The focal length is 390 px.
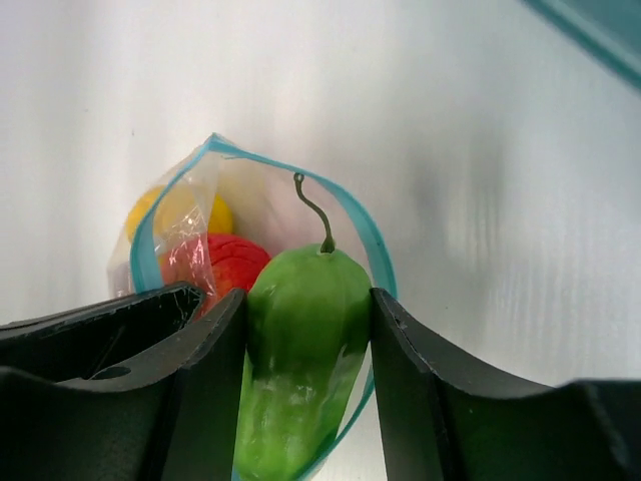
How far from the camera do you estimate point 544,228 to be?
17.9 centimetres

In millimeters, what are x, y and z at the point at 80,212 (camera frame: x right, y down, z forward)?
(-248, -32, 401)

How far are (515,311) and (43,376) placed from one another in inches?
7.98

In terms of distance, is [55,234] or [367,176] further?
[55,234]

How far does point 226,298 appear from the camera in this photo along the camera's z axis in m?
0.130

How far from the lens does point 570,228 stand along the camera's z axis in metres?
0.173

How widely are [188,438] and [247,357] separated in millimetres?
57

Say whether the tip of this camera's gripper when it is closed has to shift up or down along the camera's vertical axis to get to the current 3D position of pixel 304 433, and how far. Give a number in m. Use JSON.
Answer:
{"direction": "down", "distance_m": 0.042}

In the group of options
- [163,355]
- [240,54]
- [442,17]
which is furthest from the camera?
[240,54]

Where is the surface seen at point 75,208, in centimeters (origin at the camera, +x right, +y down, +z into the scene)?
(-25.6, -3.7, 40.6)

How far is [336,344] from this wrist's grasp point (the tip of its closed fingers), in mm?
30

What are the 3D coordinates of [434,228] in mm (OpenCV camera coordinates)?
(60, -8, 206)

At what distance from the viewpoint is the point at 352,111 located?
23.2 cm

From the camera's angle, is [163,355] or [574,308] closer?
[163,355]

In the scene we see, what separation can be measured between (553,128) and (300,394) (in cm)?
15.9

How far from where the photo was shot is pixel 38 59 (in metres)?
0.454

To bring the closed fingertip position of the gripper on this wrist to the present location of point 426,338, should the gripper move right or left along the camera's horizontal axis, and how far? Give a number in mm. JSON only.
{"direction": "right", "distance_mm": 30}

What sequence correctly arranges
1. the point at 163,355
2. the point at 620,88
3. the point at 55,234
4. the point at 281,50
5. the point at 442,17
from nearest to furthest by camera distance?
1. the point at 163,355
2. the point at 620,88
3. the point at 442,17
4. the point at 281,50
5. the point at 55,234

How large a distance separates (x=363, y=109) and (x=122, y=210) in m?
0.249

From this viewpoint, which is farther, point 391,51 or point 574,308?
point 391,51

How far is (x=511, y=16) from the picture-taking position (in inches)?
7.33

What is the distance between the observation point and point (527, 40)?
0.183m

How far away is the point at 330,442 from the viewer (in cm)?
13.9

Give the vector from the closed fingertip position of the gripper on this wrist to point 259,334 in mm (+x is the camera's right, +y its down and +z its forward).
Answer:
(-16, 9, -24)

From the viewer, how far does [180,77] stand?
1.037 ft

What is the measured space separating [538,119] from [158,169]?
28.2cm

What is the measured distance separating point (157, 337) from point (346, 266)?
3.87 inches
